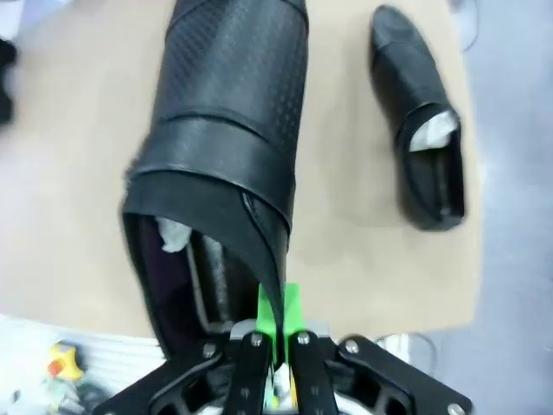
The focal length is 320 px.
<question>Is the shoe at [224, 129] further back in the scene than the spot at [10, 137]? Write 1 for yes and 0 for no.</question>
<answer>0</answer>
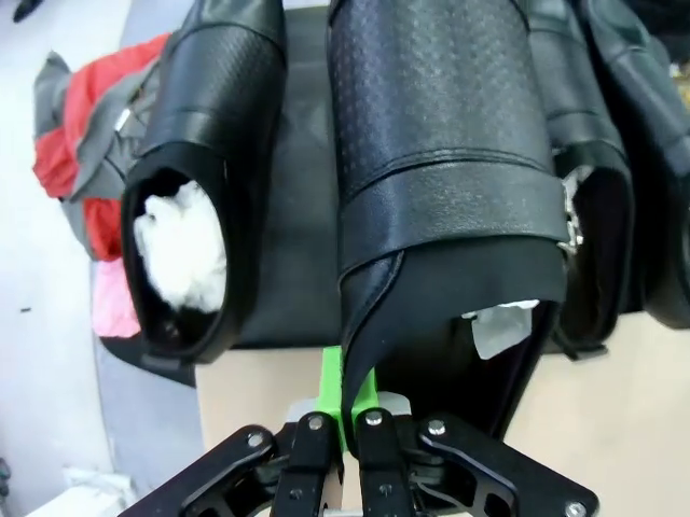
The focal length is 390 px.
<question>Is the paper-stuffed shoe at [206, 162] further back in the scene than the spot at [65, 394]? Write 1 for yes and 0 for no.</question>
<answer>0</answer>
